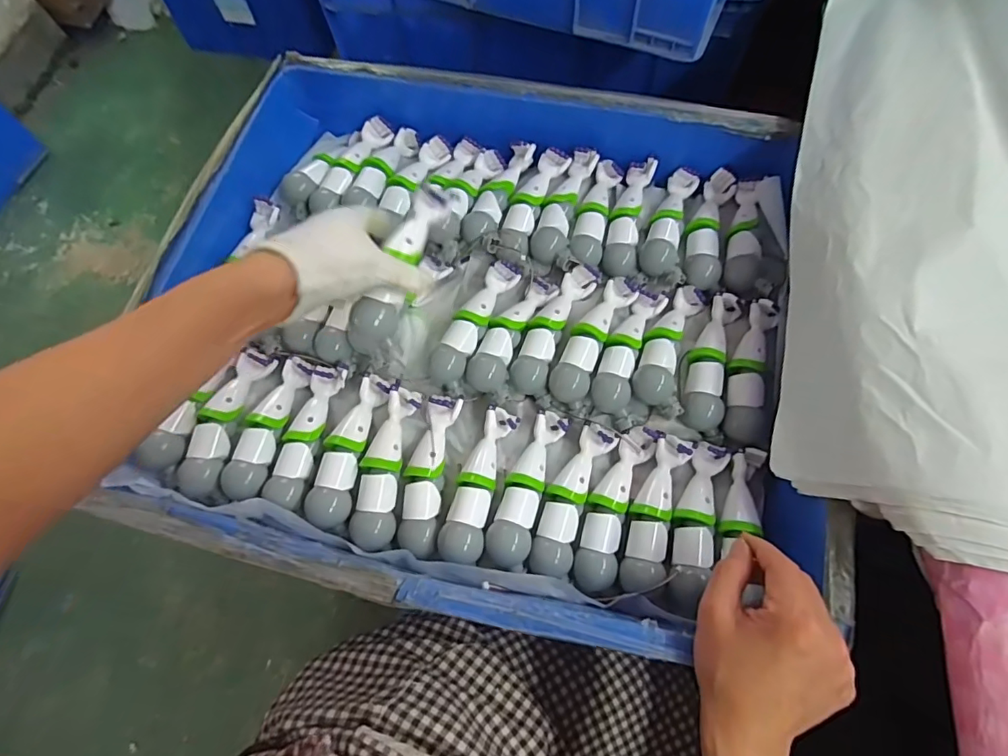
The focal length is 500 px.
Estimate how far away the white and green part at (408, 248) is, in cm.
39.4
